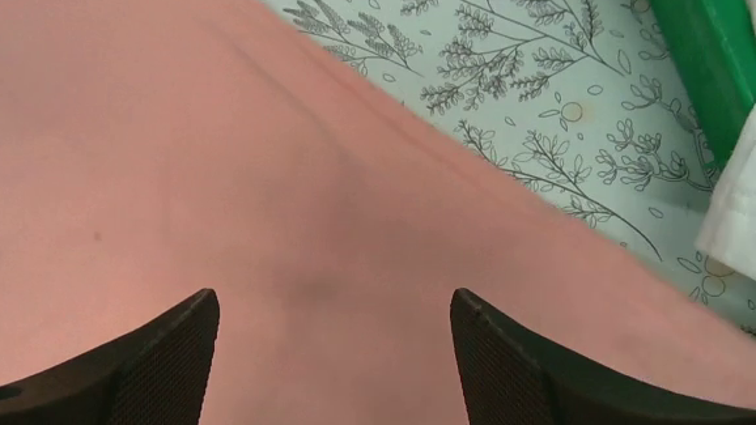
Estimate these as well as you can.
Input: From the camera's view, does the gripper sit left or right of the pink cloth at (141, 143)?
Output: right
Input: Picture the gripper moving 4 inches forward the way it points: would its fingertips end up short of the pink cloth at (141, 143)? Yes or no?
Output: yes
